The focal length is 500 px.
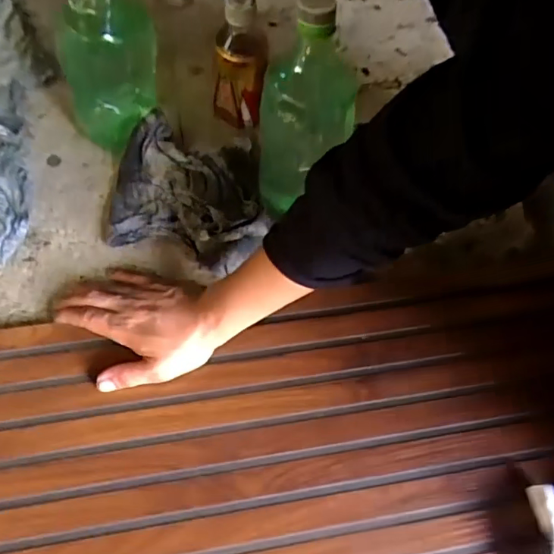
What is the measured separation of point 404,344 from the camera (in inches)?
18.37

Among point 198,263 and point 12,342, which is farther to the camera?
point 198,263

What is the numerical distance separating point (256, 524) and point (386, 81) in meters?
0.55

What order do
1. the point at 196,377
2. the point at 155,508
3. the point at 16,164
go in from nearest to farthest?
the point at 155,508 < the point at 196,377 < the point at 16,164

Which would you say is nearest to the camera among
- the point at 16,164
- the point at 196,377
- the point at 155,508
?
the point at 155,508

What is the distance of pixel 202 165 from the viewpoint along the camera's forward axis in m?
0.55

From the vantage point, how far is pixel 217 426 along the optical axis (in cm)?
41.9

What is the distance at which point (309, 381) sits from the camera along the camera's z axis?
1.453 ft

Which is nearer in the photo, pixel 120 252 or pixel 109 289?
pixel 109 289

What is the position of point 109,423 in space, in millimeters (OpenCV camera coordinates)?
(-142, 125, 417)

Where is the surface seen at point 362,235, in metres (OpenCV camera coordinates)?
(0.059, -0.027, 0.346)

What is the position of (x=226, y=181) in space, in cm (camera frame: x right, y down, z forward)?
(-5.3, -9.7, 53.4)

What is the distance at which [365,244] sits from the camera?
0.35 meters

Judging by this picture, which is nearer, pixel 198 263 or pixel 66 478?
pixel 66 478

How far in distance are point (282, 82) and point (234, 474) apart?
1.109 ft

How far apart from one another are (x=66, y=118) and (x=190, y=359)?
0.35m

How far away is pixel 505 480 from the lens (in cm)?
40.9

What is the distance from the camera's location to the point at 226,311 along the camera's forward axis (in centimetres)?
41.7

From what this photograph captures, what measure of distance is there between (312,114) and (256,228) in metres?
0.12

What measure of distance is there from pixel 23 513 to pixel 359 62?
635 mm

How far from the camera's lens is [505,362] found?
18.17 inches

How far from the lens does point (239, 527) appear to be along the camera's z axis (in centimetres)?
38.2

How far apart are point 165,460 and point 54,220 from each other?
0.933 ft
